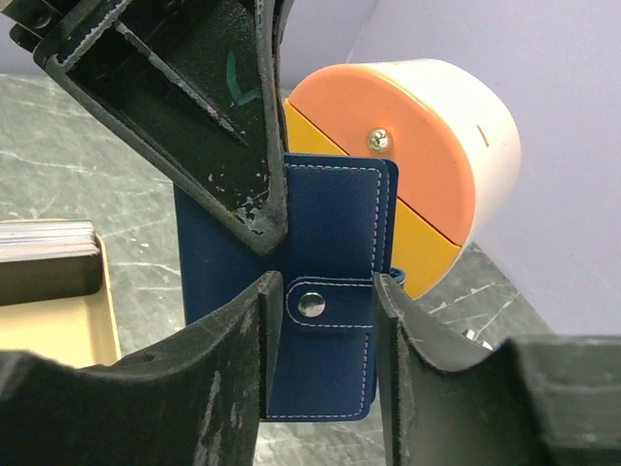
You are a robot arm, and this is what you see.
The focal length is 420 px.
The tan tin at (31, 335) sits 35.9 centimetres from the camera.
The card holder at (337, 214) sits 14.5 centimetres from the camera.
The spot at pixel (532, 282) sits 62.6 centimetres from the camera.
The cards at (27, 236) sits 35.3 centimetres from the camera.
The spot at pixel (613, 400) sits 3.0 centimetres from the camera.
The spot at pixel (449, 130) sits 33.1 centimetres from the camera.
